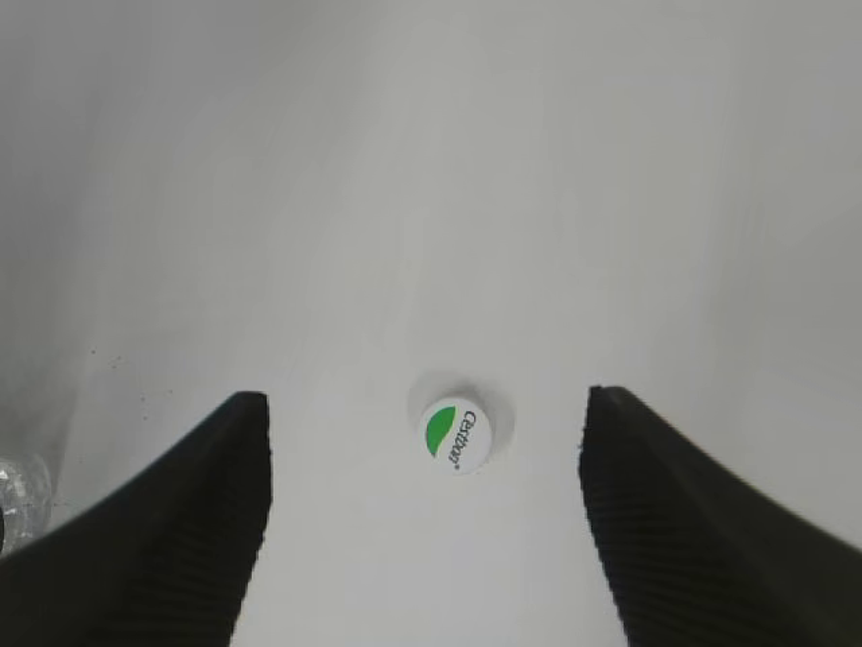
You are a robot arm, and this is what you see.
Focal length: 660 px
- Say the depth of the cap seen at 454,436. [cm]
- 25.7 cm.
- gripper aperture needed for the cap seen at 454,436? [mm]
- 27 mm.
